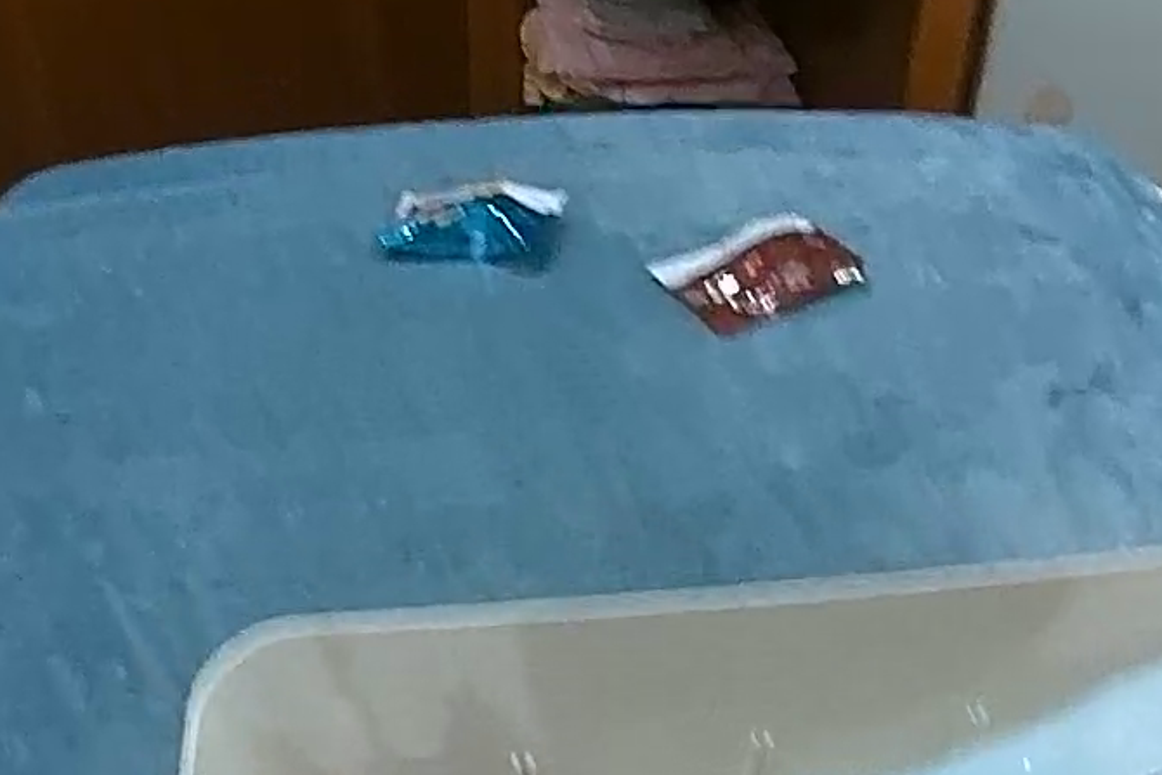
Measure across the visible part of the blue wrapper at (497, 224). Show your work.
True span ≈ 7.7 cm
Endpoints: (390, 218), (561, 228)
Span in the image = sqrt((561 - 390)^2 + (228 - 218)^2) = 171 px
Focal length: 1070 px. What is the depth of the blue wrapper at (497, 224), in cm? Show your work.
Depth = focal length * true span / span in the image = 1070 * 7.7 / 171 = 48.2 cm
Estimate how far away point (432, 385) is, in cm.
39.8
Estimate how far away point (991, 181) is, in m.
0.520
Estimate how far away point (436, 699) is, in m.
0.232
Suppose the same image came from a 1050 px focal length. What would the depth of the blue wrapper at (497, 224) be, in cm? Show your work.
Depth = focal length * true span / span in the image = 1050 * 7.7 / 171 = 47.3 cm
